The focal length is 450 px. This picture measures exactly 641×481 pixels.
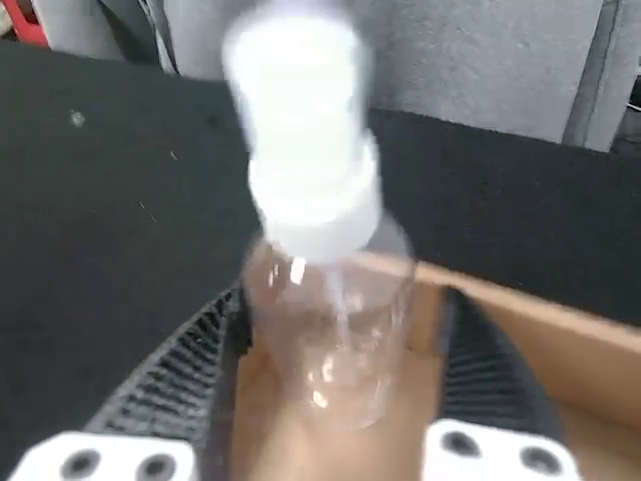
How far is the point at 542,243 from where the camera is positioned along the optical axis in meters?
0.20

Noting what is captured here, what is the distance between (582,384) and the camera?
154mm

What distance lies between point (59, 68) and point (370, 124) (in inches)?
8.96

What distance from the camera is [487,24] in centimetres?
34.7

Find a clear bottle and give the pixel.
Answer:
(326, 332)

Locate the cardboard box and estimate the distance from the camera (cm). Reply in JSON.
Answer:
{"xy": [561, 322], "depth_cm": 13.9}

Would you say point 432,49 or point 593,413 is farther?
point 432,49

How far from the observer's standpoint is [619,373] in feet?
0.47

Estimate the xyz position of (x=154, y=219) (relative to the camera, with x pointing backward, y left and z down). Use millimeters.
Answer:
(-236, 82, -9)

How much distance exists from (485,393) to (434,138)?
0.18 m

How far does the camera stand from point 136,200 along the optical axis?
0.24m

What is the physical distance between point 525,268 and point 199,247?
0.15 meters

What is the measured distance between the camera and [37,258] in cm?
22.9

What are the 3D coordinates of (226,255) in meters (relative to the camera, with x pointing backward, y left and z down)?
(-0.218, 0.042, 0.009)

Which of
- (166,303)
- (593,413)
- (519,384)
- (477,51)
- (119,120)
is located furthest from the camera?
(477,51)

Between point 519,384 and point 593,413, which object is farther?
point 593,413

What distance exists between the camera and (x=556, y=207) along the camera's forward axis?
8.43 inches

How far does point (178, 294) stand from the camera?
209mm

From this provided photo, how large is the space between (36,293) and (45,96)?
157mm
